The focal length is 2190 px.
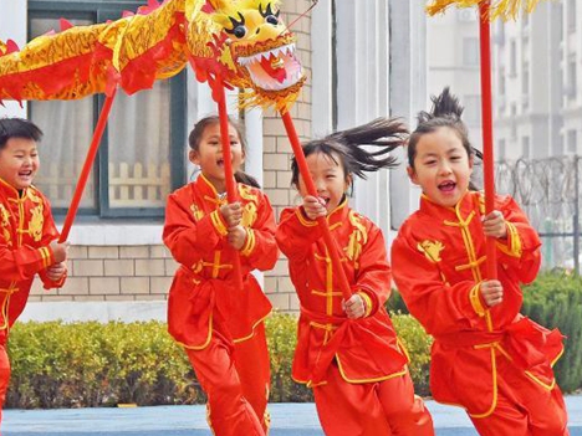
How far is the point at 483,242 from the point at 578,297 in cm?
871

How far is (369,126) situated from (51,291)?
680cm

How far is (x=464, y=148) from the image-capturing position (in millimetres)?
8685

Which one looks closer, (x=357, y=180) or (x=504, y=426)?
(x=504, y=426)

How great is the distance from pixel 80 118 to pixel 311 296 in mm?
7491

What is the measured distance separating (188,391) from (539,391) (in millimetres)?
7732

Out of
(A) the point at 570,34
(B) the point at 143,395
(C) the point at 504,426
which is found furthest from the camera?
(A) the point at 570,34

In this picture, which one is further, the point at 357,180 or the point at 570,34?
the point at 570,34

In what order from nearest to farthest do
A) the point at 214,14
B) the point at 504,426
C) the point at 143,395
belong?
the point at 504,426, the point at 214,14, the point at 143,395

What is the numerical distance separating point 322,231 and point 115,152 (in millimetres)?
7508

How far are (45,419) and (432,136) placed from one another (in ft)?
21.6

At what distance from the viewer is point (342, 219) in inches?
382

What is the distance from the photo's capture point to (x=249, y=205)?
1026cm

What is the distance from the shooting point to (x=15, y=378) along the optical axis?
15.3 m

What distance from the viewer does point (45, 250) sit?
10.2 m

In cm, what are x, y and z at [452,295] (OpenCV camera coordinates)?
(61, 29, 831)

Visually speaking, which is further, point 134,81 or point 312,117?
point 312,117

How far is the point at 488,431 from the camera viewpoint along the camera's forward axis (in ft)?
26.8

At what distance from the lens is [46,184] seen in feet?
54.4

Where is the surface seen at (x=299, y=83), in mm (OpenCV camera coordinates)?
(35, -576, 9423)

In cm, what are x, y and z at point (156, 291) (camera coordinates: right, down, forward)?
(-102, 56, 1661)

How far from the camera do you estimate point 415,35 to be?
19568 mm

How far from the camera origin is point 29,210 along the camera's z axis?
1035 cm
